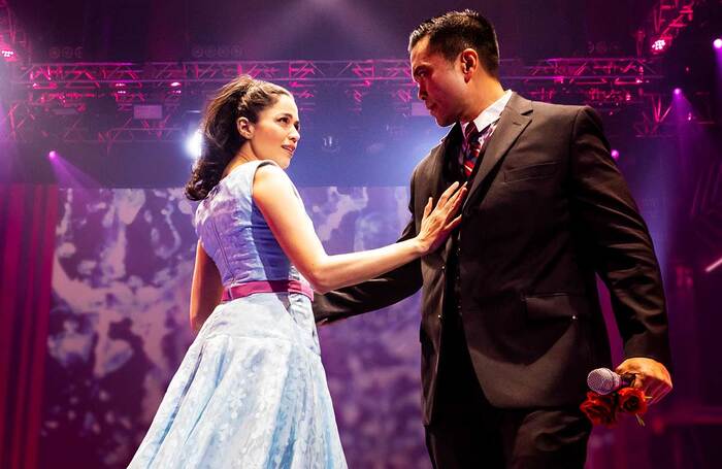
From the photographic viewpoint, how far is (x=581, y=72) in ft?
25.1

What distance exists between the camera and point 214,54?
7641 millimetres

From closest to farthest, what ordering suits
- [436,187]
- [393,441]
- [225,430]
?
[225,430] < [436,187] < [393,441]

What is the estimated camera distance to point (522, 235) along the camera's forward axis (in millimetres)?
1912

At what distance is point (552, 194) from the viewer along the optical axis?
1924 millimetres

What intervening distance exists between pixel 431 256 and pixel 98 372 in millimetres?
6445

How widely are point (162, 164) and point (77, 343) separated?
7.05 feet

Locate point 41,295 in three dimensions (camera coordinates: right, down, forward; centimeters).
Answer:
(-346, 66, 801)

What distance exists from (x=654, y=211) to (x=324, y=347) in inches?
154

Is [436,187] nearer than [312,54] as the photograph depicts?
Yes

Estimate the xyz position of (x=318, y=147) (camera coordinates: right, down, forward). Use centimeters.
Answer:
(-48, -96, 821)

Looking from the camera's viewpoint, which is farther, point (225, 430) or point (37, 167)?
point (37, 167)

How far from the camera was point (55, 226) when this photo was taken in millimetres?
8117

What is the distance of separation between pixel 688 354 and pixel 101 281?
625 centimetres

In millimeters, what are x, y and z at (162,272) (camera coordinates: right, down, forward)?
(-2119, 407, 7875)

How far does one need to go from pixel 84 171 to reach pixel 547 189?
24.0 ft

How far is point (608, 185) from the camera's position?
1.88 meters

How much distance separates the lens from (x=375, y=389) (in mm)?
7527

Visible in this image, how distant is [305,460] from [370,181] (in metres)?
6.48

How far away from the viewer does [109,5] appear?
25.4 feet

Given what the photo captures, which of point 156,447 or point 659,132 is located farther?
point 659,132

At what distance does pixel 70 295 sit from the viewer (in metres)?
7.92

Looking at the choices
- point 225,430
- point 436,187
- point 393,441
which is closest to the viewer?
point 225,430
